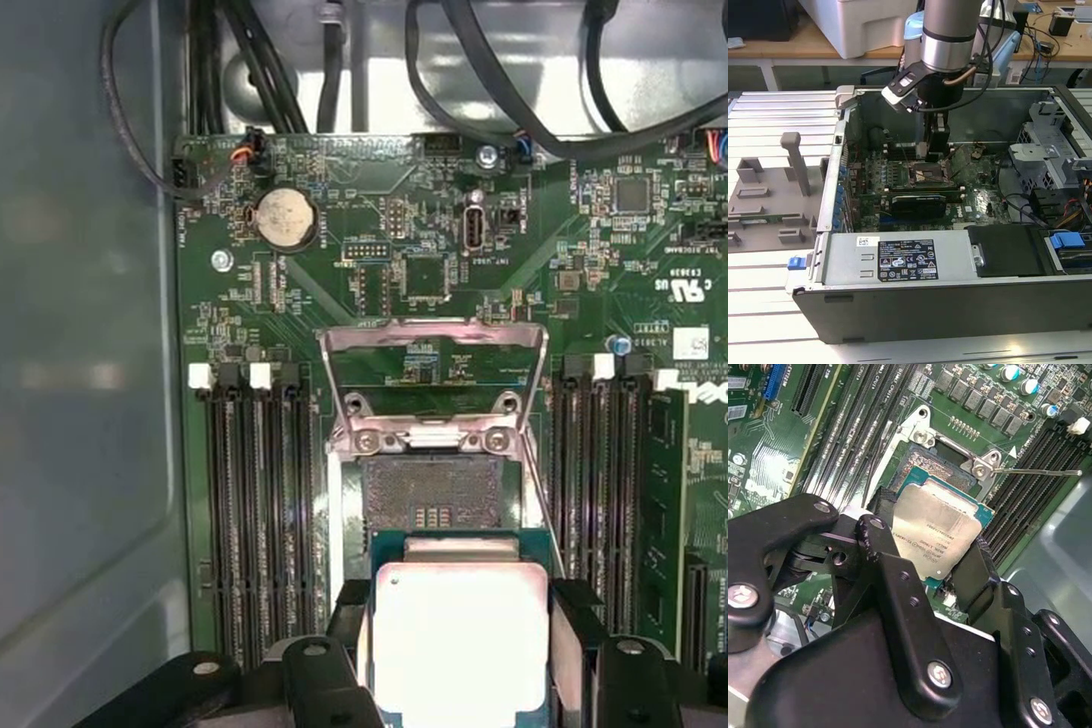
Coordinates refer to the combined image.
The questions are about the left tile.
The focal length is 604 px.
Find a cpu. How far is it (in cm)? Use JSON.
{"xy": [458, 637], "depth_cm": 14.4}
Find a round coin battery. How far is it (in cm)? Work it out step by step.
Location: (281, 219)
Opposite edges: (263, 195), (310, 242)
Apparent span = √((310 - 263)² + (242 - 195)²) = 66 px
Physical span ≈ 2.3 cm
Depth = focal length · physical span / apparent span = 604 · 2.3 / 66 = 21.0 cm
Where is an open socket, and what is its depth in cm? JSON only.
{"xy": [429, 493], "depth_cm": 21.8}
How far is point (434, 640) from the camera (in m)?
0.144
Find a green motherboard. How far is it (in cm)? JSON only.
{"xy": [398, 260], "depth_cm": 21.8}
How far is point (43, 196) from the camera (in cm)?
14.4
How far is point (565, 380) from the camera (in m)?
0.214
